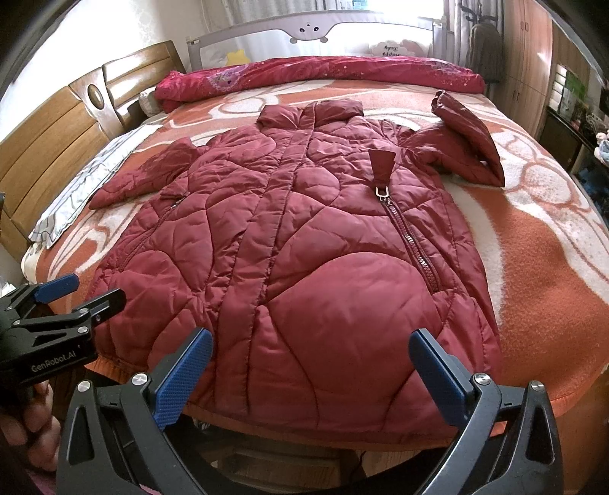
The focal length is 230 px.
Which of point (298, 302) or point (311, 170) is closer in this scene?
point (298, 302)

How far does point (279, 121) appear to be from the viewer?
470mm

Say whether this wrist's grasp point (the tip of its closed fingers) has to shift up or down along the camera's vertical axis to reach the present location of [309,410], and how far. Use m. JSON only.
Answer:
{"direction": "down", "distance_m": 0.082}

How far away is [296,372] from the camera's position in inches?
6.67

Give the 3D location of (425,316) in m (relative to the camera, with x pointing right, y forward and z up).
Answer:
(0.091, 0.164, -0.044)

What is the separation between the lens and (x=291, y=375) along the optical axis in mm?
170

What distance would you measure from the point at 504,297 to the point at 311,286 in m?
0.217

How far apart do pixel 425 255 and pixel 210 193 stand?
30.3 centimetres

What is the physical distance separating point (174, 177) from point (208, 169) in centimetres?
11.2

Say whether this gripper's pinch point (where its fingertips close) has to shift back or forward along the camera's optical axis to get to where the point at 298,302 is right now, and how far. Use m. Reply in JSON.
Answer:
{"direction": "forward", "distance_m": 0.062}

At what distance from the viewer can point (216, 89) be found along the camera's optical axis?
896 millimetres

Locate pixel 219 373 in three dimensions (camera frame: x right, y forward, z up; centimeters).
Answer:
(-8.0, 18.1, -10.0)

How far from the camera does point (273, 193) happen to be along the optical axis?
28.8 centimetres

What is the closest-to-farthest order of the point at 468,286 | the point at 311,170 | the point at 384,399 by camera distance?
the point at 384,399 < the point at 468,286 < the point at 311,170

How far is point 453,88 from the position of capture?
2.402 ft

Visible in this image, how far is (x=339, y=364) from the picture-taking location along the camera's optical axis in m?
0.159

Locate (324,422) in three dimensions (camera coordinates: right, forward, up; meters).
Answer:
(0.012, 0.154, -0.128)

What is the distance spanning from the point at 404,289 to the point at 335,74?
1.100 metres

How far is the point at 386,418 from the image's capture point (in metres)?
0.140

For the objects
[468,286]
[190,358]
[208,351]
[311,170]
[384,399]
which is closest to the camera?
[190,358]

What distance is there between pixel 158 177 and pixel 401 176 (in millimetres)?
479

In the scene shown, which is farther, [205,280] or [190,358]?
[205,280]

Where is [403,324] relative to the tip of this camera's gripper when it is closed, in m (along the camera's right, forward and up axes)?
(0.069, 0.030, -0.010)

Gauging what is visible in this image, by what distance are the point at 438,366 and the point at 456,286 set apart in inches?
5.14

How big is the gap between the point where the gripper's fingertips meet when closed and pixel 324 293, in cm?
5.9

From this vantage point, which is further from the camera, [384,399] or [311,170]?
[311,170]

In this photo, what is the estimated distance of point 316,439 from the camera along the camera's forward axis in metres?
0.165
